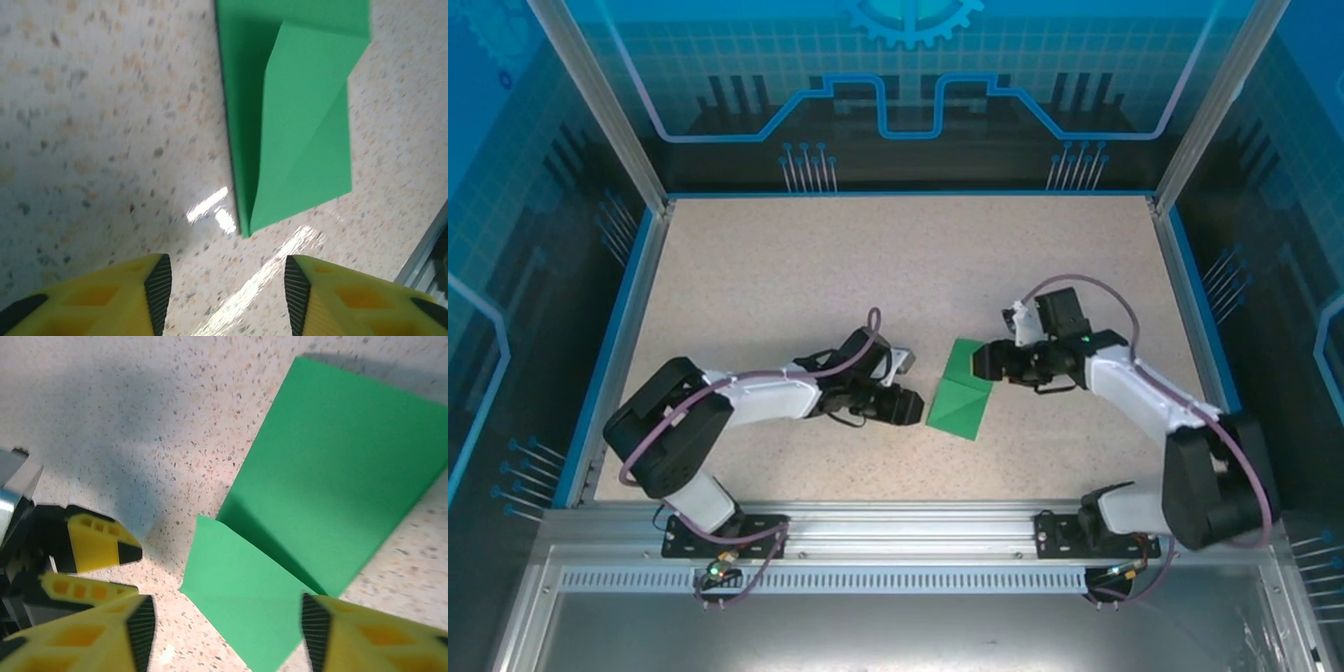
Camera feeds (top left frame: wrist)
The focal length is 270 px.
L/R offset from the jaws to the paper at 301,119: 3 cm right
the paper at 301,119 forward offset from the gripper tips along the gripper's axis: 5 cm
Image-frame vertical shift to point the fingers at the paper at 301,119: up
